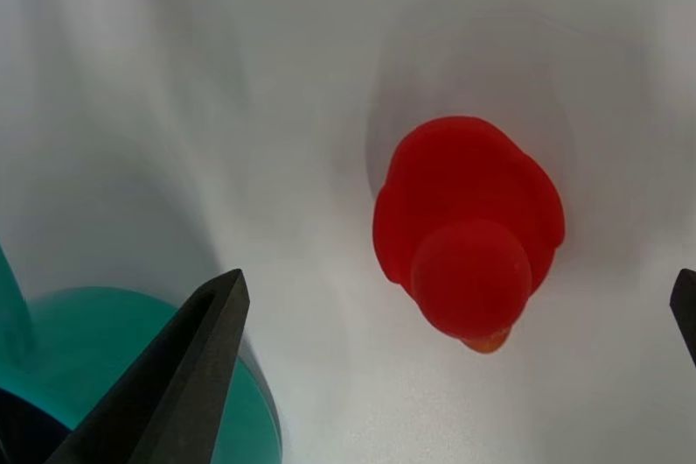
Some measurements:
Input: Test: the duck width greater than 0.03 m?
Output: Yes
Input: Tell me the distance between the camera and the duck. Answer in meters. A rough figure will do.
Output: Approx. 0.12 m
